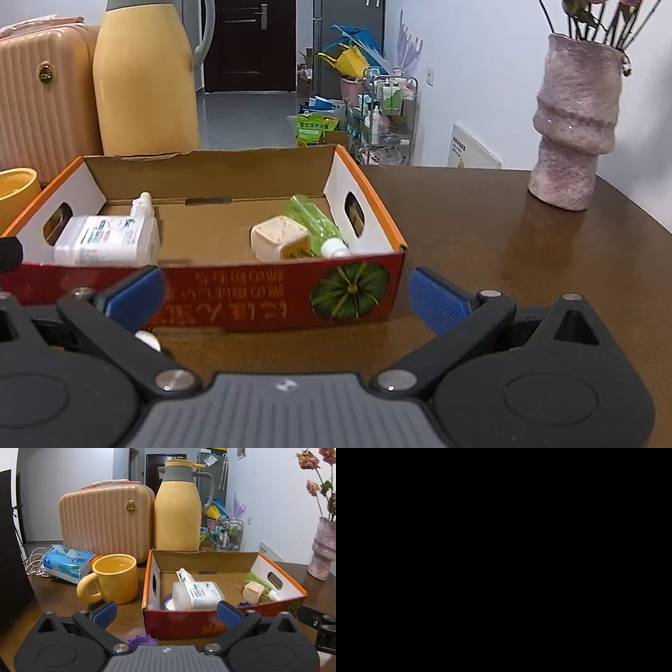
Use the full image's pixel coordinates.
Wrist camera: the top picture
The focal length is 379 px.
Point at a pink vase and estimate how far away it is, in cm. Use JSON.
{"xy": [576, 128], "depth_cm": 39.1}
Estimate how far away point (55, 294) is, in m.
0.244
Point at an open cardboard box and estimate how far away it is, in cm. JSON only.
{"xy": [236, 291], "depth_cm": 25.4}
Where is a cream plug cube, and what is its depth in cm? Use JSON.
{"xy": [278, 237], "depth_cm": 34.2}
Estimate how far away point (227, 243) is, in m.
0.393
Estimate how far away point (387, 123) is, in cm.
200.3
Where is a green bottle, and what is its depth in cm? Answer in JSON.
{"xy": [313, 224], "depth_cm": 37.1}
